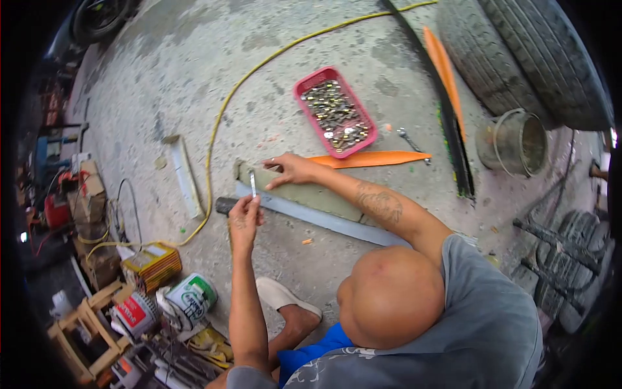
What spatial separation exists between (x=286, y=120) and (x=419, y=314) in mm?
527

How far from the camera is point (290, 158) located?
1.430 ft

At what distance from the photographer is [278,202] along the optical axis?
0.527 metres

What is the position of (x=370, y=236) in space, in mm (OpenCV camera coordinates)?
(129, 111, 499)

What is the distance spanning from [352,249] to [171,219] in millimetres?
712

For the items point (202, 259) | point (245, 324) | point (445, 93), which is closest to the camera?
point (245, 324)

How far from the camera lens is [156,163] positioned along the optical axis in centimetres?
60.5

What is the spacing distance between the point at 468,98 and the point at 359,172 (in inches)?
17.37

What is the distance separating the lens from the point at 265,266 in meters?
0.611

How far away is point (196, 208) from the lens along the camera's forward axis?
0.571 metres

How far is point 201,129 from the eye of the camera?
55.5cm

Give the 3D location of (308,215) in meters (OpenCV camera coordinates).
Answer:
(-0.031, 0.058, 0.520)

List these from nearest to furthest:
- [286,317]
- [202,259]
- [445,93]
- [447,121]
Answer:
[445,93] → [447,121] → [286,317] → [202,259]

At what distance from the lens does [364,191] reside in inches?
14.59

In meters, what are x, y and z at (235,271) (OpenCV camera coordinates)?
(-0.178, 0.163, 0.367)

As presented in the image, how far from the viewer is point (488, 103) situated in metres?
0.392

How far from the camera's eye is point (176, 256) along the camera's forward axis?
63.9cm

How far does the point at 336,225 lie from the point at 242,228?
0.238 metres

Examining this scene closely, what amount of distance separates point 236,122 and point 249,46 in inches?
10.60

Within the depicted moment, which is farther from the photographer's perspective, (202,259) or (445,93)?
(202,259)

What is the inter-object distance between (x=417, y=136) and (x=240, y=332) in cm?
64.9

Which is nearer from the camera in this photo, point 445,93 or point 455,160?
point 445,93
